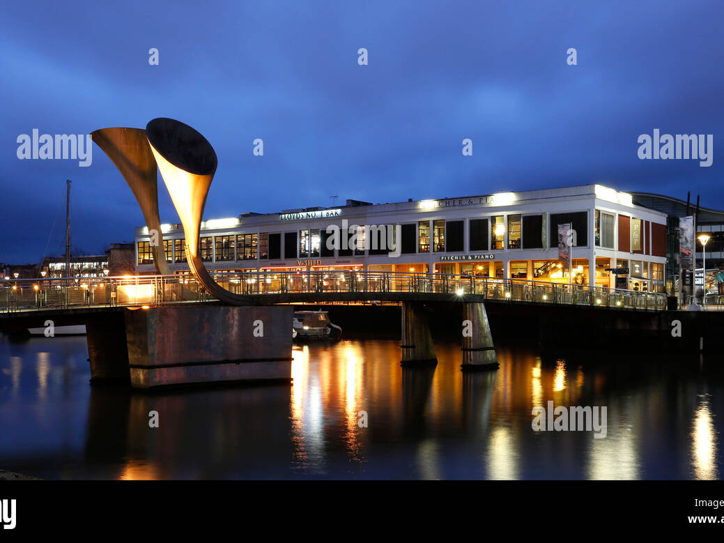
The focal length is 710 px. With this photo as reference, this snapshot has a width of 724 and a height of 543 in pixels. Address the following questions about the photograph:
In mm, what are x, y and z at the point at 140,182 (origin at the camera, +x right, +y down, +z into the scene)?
(-9895, -3952, 31557)

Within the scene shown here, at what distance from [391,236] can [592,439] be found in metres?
57.0

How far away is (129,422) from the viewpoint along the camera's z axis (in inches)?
948

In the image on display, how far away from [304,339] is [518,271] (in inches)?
938

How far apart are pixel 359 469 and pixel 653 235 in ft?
217

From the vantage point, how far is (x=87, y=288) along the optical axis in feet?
93.8

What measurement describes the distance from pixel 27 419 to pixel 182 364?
20.7ft

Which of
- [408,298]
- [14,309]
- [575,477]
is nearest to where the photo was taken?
[575,477]

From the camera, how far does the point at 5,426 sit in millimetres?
24203

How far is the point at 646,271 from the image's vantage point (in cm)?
7430

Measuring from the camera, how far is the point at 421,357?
135 ft

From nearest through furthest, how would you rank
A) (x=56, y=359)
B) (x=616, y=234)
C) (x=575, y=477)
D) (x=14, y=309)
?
(x=575, y=477), (x=14, y=309), (x=56, y=359), (x=616, y=234)

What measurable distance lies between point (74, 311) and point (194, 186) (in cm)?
687

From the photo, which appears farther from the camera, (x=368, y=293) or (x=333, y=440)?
(x=368, y=293)

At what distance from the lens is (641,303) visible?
49.0m

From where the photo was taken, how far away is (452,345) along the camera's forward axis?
2248 inches

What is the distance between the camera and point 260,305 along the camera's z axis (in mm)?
31527

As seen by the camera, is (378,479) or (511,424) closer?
(378,479)

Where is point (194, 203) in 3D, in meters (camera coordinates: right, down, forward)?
(-7.03, -2.83, 29.56)

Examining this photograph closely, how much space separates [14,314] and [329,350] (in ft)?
91.4

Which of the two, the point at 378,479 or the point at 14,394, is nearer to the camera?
the point at 378,479

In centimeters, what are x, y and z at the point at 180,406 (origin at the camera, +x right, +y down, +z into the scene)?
(-676, 502, 2625)
